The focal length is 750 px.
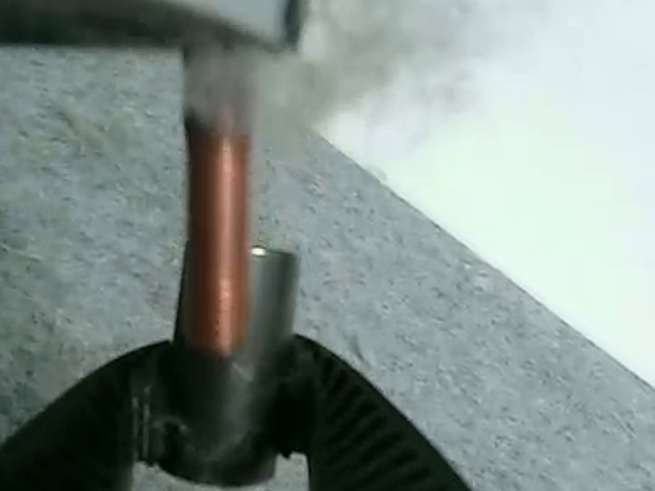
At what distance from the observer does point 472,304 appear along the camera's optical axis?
0.434m

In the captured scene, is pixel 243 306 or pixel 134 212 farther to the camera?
pixel 134 212

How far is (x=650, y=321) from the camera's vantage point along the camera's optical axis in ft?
1.487

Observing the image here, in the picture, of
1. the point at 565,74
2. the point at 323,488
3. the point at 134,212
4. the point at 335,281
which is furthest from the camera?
the point at 565,74

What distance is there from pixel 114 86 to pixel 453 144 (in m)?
0.210

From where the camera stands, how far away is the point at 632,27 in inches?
16.23

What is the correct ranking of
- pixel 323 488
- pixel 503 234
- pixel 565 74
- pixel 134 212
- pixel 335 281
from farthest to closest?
pixel 503 234 > pixel 565 74 > pixel 335 281 > pixel 134 212 > pixel 323 488

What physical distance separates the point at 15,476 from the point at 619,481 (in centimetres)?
34.1

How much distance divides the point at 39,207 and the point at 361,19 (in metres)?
0.253

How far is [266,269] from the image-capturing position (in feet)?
0.386

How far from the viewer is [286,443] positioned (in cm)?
12.1

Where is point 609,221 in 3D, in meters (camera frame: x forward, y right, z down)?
(0.447, 0.160, -0.014)

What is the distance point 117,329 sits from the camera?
286 mm

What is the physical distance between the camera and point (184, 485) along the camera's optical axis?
249 mm

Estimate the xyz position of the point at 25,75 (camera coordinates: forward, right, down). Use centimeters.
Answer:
(39.5, -16.3, -9.2)

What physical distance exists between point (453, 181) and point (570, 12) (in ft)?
0.390

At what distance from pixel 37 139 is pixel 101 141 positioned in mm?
35

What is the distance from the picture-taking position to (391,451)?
0.102 meters

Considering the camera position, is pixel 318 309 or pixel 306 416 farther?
pixel 318 309

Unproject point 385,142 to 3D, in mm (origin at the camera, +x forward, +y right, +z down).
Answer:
(495, 38, -67)

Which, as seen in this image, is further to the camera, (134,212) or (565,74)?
(565,74)

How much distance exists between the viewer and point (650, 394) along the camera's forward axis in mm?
450

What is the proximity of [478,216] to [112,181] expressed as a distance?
0.234 metres
